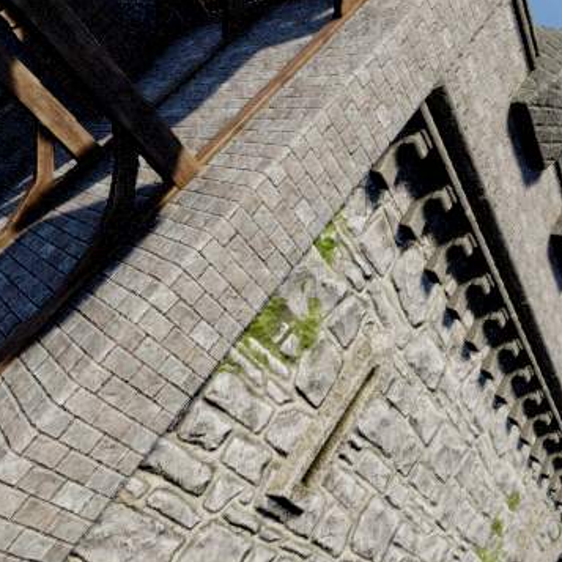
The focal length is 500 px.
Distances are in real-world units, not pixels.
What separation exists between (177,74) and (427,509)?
337 inches

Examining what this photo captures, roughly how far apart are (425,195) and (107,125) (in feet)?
17.3

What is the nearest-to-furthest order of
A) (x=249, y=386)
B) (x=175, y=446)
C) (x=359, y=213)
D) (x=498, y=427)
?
(x=175, y=446)
(x=249, y=386)
(x=359, y=213)
(x=498, y=427)

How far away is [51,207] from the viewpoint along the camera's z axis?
706cm

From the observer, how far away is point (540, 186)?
8141 millimetres

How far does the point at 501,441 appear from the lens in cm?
1044

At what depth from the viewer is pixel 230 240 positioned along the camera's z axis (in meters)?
4.56

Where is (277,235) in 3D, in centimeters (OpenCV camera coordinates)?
(-1, -46, 487)

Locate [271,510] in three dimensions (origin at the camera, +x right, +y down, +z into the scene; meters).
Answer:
(-0.06, 2.72, 6.49)

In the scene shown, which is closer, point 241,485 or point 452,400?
point 241,485

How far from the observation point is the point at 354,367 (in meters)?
6.76

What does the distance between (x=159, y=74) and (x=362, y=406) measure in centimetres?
658

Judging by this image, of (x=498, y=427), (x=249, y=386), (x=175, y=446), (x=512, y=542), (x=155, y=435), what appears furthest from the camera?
(x=512, y=542)

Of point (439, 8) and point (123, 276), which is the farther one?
point (439, 8)

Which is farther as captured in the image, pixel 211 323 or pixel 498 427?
pixel 498 427

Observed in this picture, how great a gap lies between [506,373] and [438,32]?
6.97 m

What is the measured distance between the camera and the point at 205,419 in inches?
218

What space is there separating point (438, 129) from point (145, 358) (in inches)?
176

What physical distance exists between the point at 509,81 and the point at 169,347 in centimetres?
600

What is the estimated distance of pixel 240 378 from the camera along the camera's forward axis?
18.6 feet

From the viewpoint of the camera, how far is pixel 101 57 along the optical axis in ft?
14.7

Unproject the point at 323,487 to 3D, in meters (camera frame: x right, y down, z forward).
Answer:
(0.61, 2.69, 7.02)

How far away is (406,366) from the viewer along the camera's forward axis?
7632 millimetres
